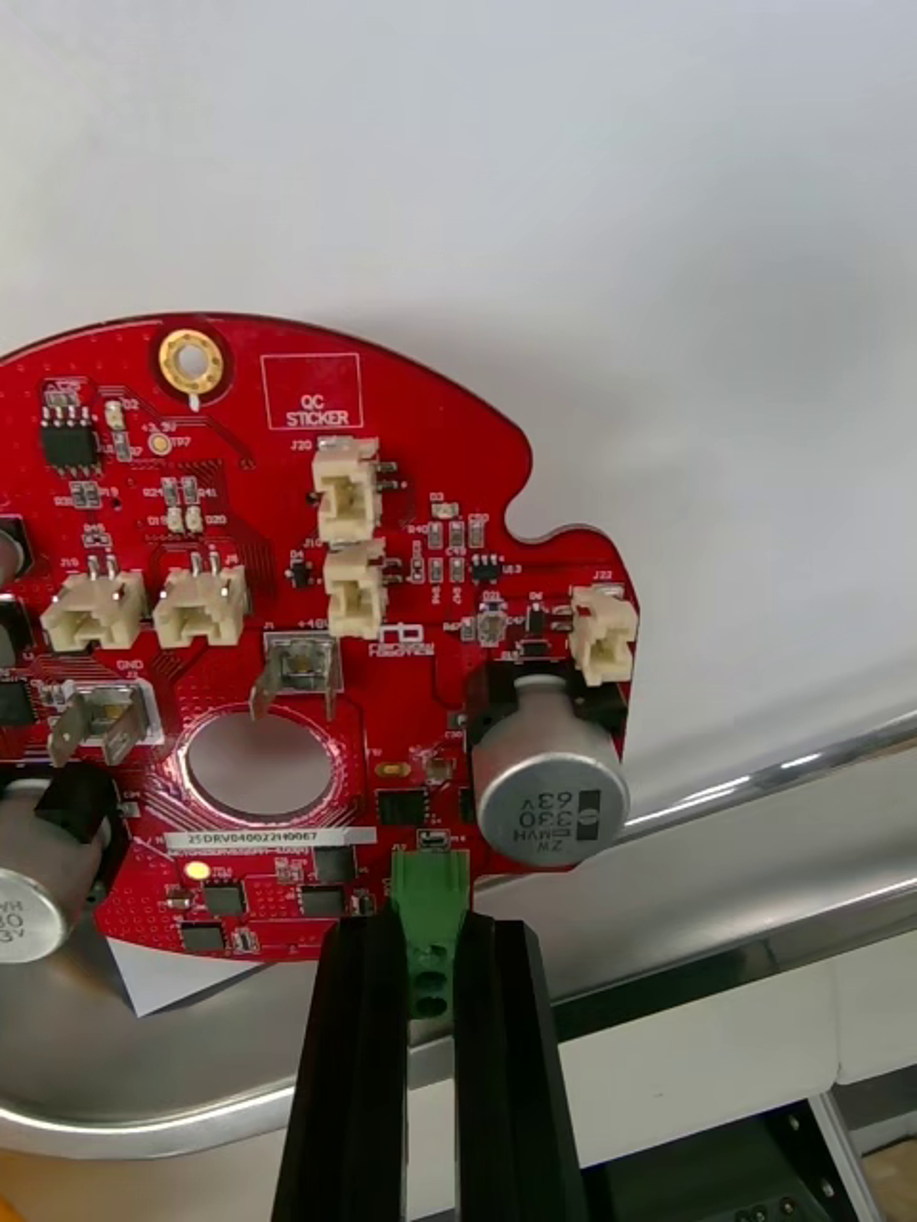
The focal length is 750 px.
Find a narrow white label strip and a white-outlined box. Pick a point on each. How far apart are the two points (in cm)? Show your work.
Narrow white label strip: pixel (268, 839), depth ~ 11.2 cm
White-outlined box: pixel (314, 392), depth ~ 8.6 cm
Offset in the image plane ~ 6.1 cm
Depth offset = 11.2 - 8.6 = 2.6 cm
Distance = sqrt(offset in the image plane**2 + depth offset**2) = sqrt(6.1**2 + 2.6**2) = 6.6 cm
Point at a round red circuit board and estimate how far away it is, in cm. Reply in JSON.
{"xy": [287, 631], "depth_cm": 9.8}
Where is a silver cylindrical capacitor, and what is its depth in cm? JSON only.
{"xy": [553, 785], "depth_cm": 9.0}
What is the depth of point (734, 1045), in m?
0.180
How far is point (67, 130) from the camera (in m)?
0.087
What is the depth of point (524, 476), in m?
0.092
